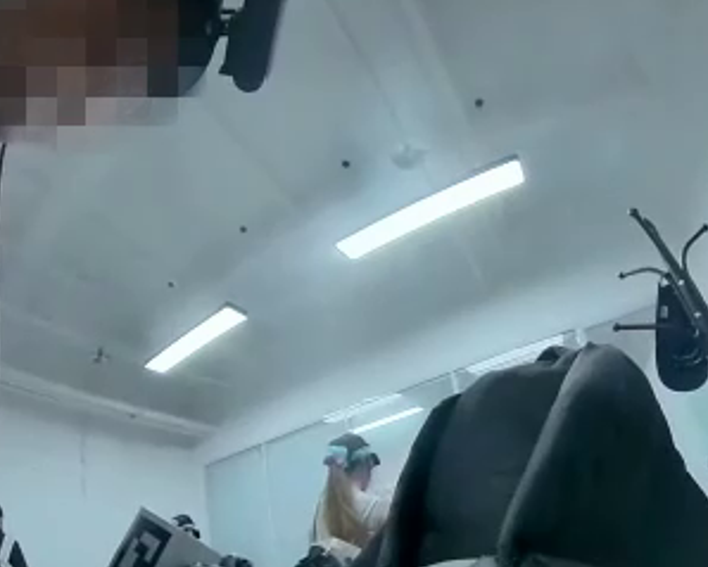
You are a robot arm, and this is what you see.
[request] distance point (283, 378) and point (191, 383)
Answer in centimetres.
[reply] 131.7 cm
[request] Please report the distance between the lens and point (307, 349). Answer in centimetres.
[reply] Roughly 401.3 cm from the viewpoint.
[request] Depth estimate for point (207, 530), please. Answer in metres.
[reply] Looks like 3.901 m.
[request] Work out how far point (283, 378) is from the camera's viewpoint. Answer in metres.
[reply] I'd say 4.223 m.
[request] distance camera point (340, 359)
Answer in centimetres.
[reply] 381.6 cm or so.
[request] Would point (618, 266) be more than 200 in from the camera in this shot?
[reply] No
